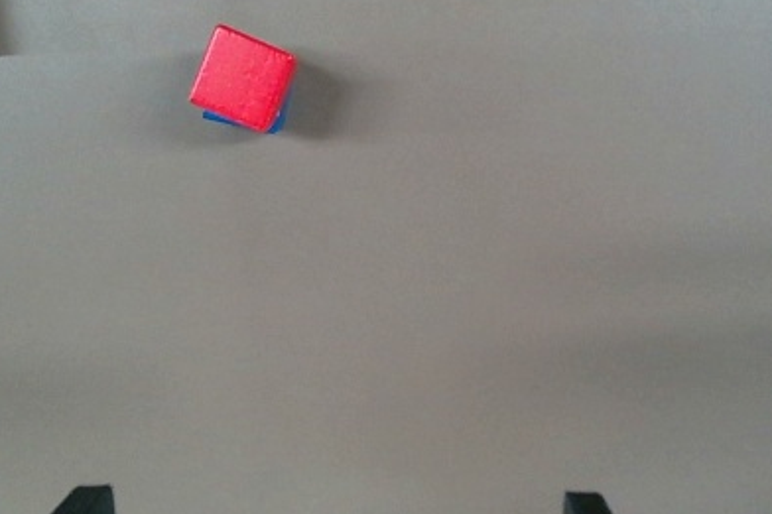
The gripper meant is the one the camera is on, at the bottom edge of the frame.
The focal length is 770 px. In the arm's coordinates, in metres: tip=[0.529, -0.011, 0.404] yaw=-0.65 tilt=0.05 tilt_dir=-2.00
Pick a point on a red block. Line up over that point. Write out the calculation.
Red block: at (245, 73)
Going straight down, the gripper lands at: (370, 222)
Error right in the image ≈ -0.073 m
Error up in the image ≈ 0.106 m
Image right, in the arm's axes = (cos(yaw), sin(yaw)) = (cos(-0.65), sin(-0.65)) = (0.796, -0.605)
Image up, in the arm's axes = (-sin(yaw), cos(yaw)) = (0.605, 0.796)
Move = error right · image right + error up · image up = -0.073 · (0.796, -0.605) + 0.106 · (0.605, 0.796) = (0.006, 0.129) m
Goal = tip + move = (0.529, -0.011) + (0.006, 0.129) = (0.535, 0.118) m
Length of the move = √(0.006² + 0.129²) = 0.129 m
Already lined up (within 0.02 m)? 0.129 ≥ 0.02, so no
